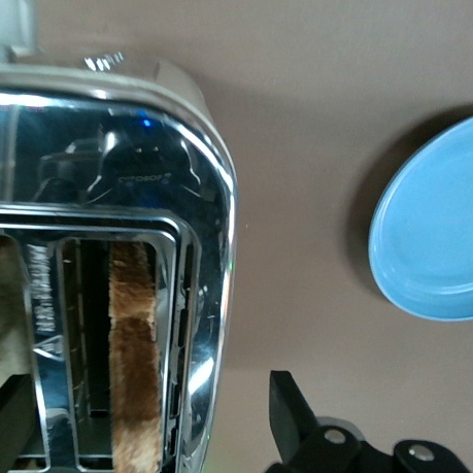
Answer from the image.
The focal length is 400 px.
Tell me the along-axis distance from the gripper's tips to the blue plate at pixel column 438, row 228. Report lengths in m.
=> 0.190 meters.
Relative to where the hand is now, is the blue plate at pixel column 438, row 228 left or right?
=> Right.
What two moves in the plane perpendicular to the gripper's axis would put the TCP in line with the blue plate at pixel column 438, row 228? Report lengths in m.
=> Right 0.238 meters and up 0.048 meters.
